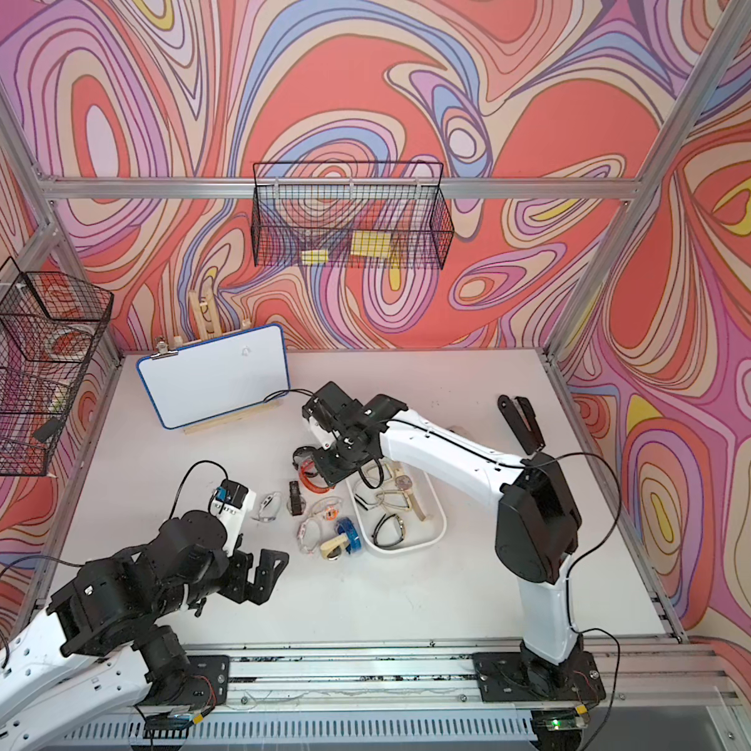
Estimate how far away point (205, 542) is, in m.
0.49
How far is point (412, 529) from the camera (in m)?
0.91
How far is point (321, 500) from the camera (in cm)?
95.0
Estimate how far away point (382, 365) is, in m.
1.26
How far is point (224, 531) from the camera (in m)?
0.53
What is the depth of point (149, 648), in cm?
65.5
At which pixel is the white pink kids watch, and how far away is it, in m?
(307, 534), 0.905 m
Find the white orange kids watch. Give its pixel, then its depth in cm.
(332, 513), 91.9 cm
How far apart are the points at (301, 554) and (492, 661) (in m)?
0.37
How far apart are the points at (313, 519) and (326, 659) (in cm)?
24.5
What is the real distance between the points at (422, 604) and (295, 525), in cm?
27.5
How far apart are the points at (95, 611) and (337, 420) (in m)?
0.39
